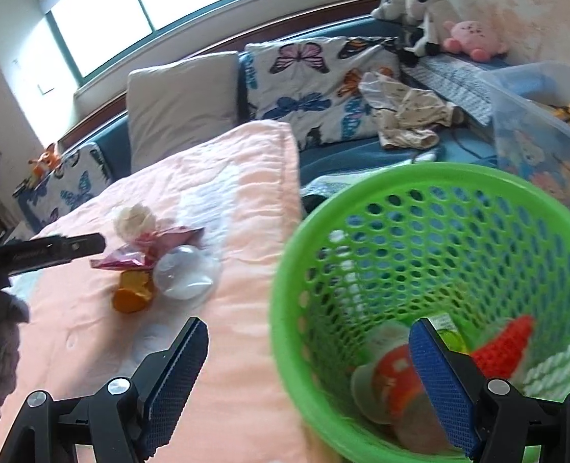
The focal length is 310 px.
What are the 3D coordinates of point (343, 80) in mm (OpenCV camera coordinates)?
(200, -543, 1021)

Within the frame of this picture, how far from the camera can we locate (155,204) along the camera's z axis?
45.4cm

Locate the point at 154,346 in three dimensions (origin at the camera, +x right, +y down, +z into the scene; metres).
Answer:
(-0.119, 0.102, 0.253)

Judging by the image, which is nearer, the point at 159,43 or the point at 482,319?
the point at 482,319

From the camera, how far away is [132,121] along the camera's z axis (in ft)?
3.77

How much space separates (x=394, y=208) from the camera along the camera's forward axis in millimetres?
295

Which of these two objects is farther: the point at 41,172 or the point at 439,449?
the point at 41,172

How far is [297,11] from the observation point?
152.5 centimetres

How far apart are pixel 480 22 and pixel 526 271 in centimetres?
98.9

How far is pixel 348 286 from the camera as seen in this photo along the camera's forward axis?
0.31 m

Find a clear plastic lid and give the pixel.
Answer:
[186, 275]

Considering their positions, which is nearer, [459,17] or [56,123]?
[459,17]

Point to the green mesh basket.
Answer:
(439, 196)

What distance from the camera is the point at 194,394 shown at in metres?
0.20

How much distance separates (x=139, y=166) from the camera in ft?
3.96

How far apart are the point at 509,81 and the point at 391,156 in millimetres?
404

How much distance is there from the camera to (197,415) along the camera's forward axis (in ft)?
0.63

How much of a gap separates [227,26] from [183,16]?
359 mm

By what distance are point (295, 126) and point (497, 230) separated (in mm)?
893
